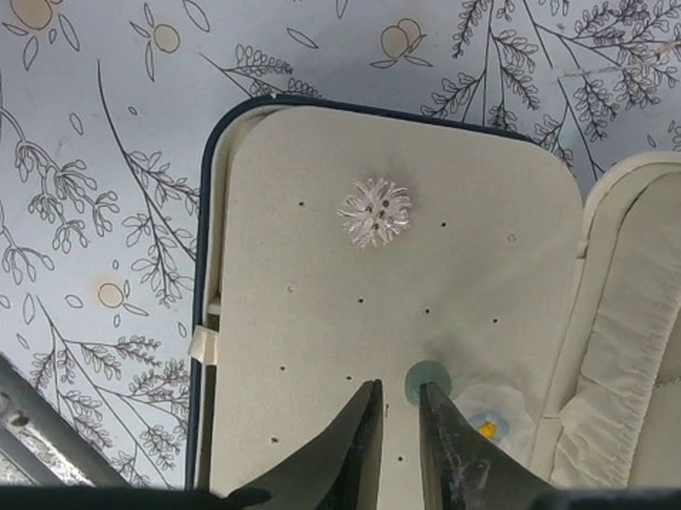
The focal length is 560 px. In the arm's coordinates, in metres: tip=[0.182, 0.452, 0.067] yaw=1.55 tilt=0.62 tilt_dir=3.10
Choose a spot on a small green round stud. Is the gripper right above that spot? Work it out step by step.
Small green round stud: at (425, 372)
Where the gripper would land: (401, 363)
Error right in the picture ≈ 0.007 m
Error up in the picture ≈ -0.001 m
Picture right, in the arm's axes = (cos(yaw), sin(yaw)) = (cos(1.55), sin(1.55)) = (0.021, 1.000)
Picture up, in the arm's axes = (-sin(yaw), cos(yaw)) = (-1.000, 0.021)
Move = error right * picture right + error up * picture up = 0.007 * (0.021, 1.000) + (-0.001) * (-1.000, 0.021) = (0.001, 0.007) m
New position = tip + move = (0.182, 0.452) + (0.001, 0.007) = (0.183, 0.459) m
Distance to move = sqrt(0.001^2 + 0.007^2) = 0.007 m
Lined up (within 0.02 m)? 0.007 < 0.02, so yes
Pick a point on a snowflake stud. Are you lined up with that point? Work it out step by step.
Snowflake stud: at (375, 215)
Where the gripper would land: (401, 363)
Error right in the picture ≈ -0.007 m
Error up in the picture ≈ 0.045 m
Picture right, in the arm's axes = (cos(yaw), sin(yaw)) = (cos(1.55), sin(1.55)) = (0.021, 1.000)
Picture up, in the arm's axes = (-sin(yaw), cos(yaw)) = (-1.000, 0.021)
Move = error right * picture right + error up * picture up = -0.007 * (0.021, 1.000) + 0.045 * (-1.000, 0.021) = (-0.045, -0.006) m
New position = tip + move = (0.182, 0.452) + (-0.045, -0.006) = (0.137, 0.446) m
Distance to move = sqrt((-0.045)^2 + (-0.006)^2) = 0.045 m
Lined up (within 0.02 m)? 0.045 >= 0.02, so no
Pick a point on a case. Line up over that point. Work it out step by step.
Case: at (666, 319)
Where the gripper would land: (401, 363)
Error right in the picture ≈ 0.070 m
Error up in the picture ≈ 0.019 m
Picture right, in the arm's axes = (cos(yaw), sin(yaw)) = (cos(1.55), sin(1.55)) = (0.021, 1.000)
Picture up, in the arm's axes = (-sin(yaw), cos(yaw)) = (-1.000, 0.021)
Move = error right * picture right + error up * picture up = 0.070 * (0.021, 1.000) + 0.019 * (-1.000, 0.021) = (-0.018, 0.070) m
New position = tip + move = (0.182, 0.452) + (-0.018, 0.070) = (0.164, 0.522) m
Distance to move = sqrt((-0.018)^2 + 0.070^2) = 0.072 m
Lined up before moving (within 0.02 m)? 0.072 >= 0.02, so no
